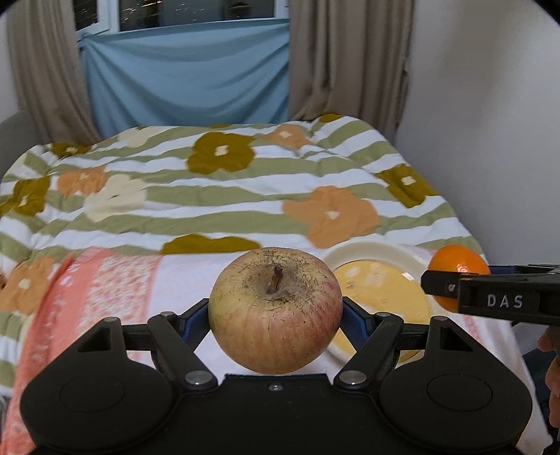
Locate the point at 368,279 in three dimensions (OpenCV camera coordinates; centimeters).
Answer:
(12.9, 5.0, 34.9)

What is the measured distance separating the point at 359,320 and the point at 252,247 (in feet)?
1.75

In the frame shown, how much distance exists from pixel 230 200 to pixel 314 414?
0.74 m

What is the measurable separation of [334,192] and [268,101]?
856 millimetres

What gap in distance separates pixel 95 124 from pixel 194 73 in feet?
2.23

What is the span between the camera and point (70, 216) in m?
0.70

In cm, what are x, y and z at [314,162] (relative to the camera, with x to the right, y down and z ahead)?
(13.3, -27.7, 85.9)

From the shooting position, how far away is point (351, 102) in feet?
3.68

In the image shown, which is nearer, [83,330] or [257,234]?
[83,330]

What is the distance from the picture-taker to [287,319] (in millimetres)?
108

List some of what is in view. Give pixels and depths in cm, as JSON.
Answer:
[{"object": "apple", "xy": [275, 310], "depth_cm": 11.0}]

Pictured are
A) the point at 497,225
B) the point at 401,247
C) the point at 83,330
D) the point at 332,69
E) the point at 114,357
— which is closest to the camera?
the point at 114,357

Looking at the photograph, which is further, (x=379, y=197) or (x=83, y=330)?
(x=379, y=197)

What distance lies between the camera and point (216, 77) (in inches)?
46.04

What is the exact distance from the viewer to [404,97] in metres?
1.12

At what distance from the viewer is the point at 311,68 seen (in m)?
1.00

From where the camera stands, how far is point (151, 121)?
4.113 ft

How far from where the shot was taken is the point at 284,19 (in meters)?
0.97
